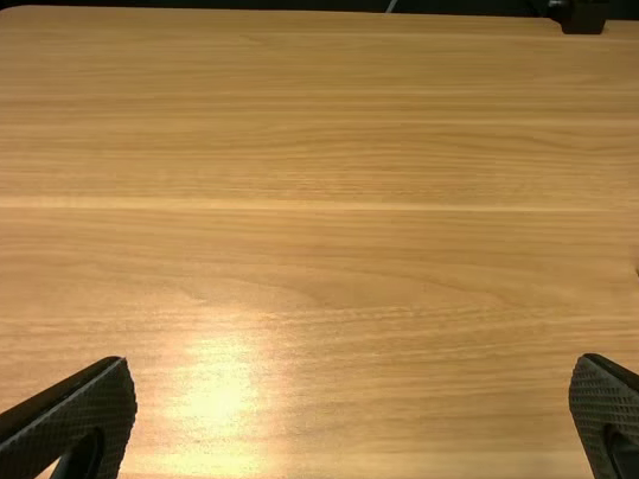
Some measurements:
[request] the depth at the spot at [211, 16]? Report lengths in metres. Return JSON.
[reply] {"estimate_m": 0.545}
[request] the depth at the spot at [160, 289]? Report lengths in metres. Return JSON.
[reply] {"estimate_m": 0.264}
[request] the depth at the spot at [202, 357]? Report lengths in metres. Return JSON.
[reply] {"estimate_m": 0.235}
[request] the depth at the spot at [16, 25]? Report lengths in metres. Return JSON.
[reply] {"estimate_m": 0.526}
